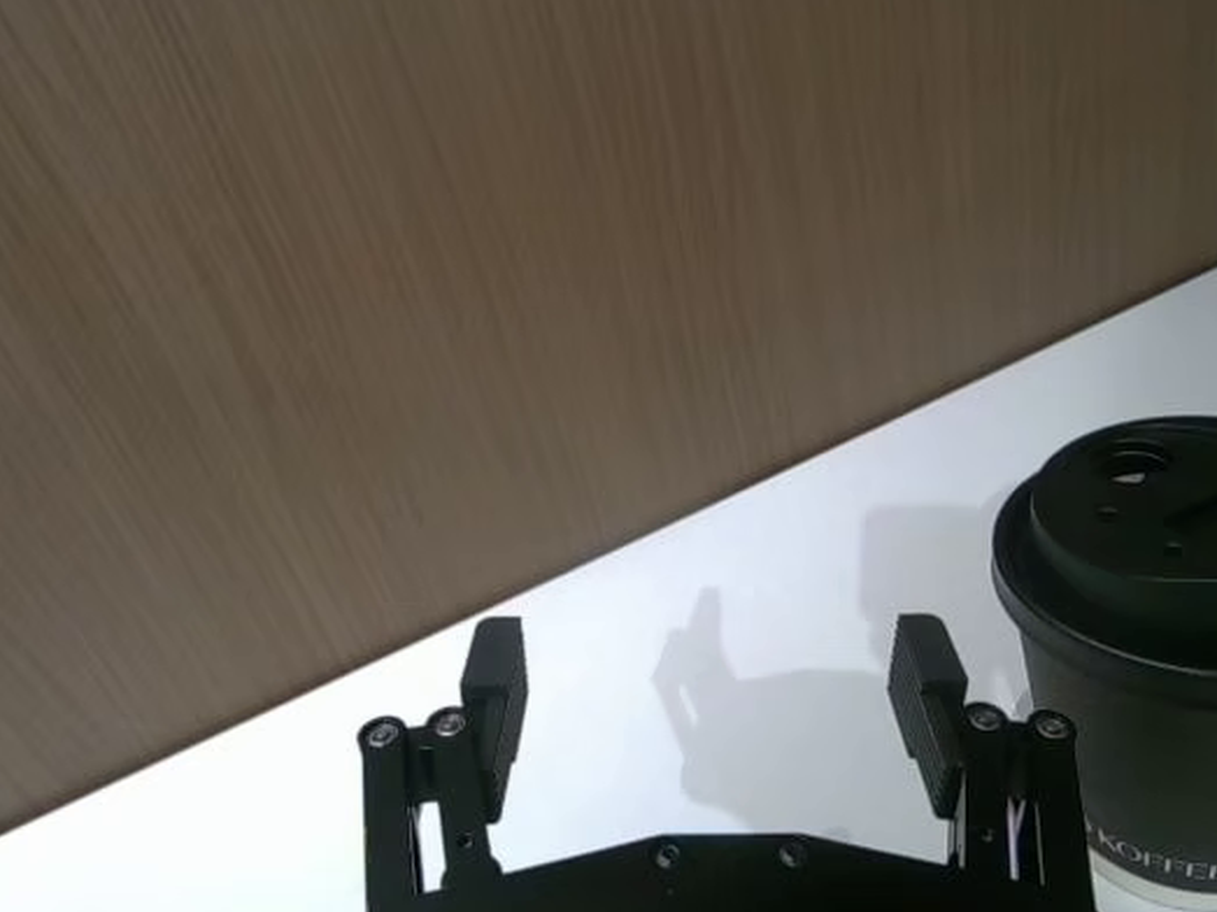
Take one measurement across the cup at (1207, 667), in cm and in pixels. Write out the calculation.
True size: about 11.7 cm
Edge pixels: (1207, 417), (1207, 894)
Size in pixels = 894 - 417 = 477 px
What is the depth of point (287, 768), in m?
0.35
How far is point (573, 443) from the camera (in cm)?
39.9
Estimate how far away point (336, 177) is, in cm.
31.5
